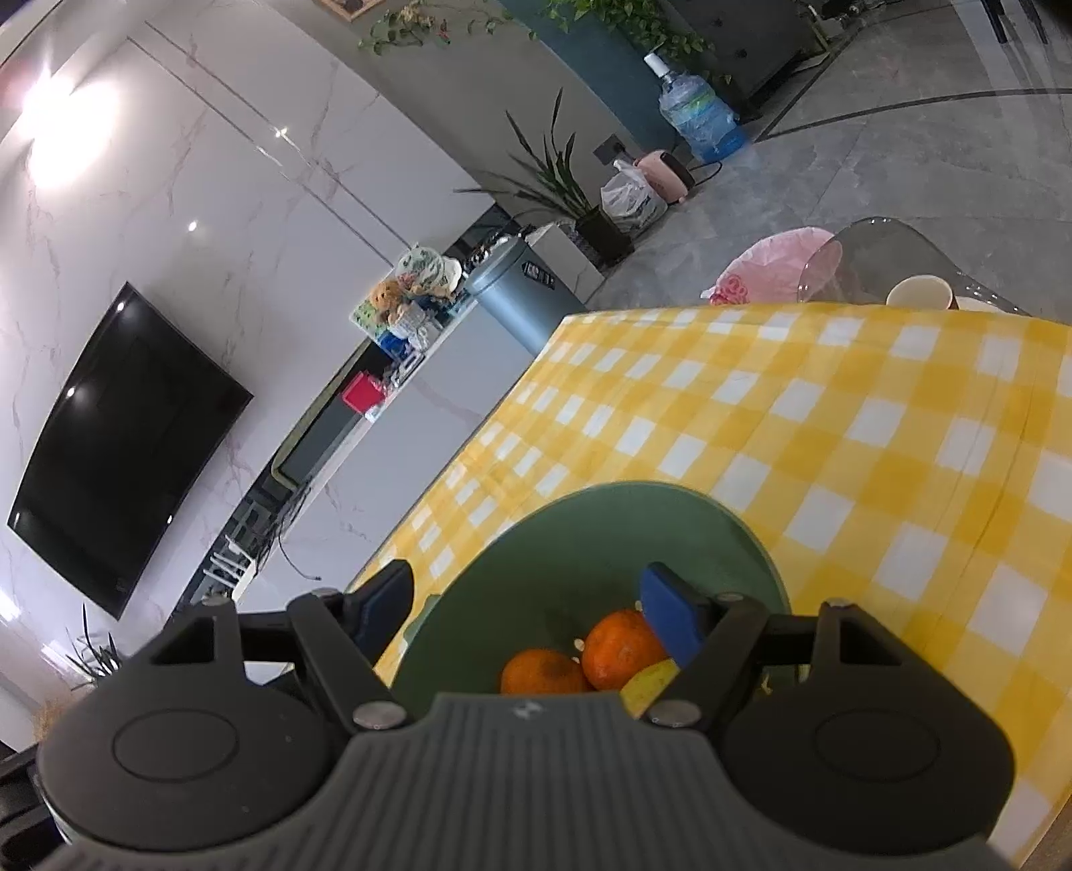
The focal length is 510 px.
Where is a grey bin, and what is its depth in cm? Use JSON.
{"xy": [515, 285], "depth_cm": 145.0}
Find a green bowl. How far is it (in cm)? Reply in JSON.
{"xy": [571, 563], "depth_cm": 24.2}
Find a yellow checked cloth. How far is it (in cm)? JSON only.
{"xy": [895, 455], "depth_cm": 19.2}
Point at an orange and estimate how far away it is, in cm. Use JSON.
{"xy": [534, 673], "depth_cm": 21.8}
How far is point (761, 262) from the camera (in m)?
0.731
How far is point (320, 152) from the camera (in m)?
1.535
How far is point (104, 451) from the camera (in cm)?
137.6
